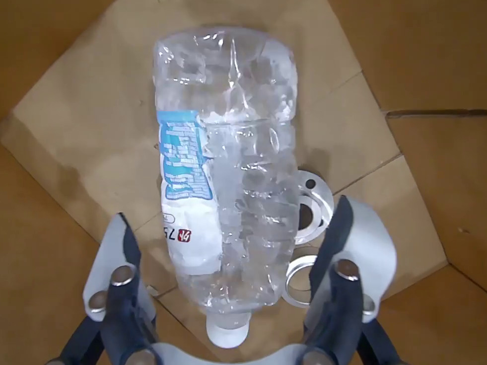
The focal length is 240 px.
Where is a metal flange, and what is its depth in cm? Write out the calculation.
Position in the image: (313, 206)
Edges: (314, 239), (316, 174)
Size in pixels = sqrt((316 - 314)^2 + (239 - 174)^2) = 65 px
Physical size ≈ 4.8 cm
Depth = focal length * physical size / size in pixels = 240 * 4.8 / 65 = 17.7 cm
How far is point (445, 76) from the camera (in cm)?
9.6
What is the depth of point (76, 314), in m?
0.14
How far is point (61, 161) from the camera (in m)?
0.17
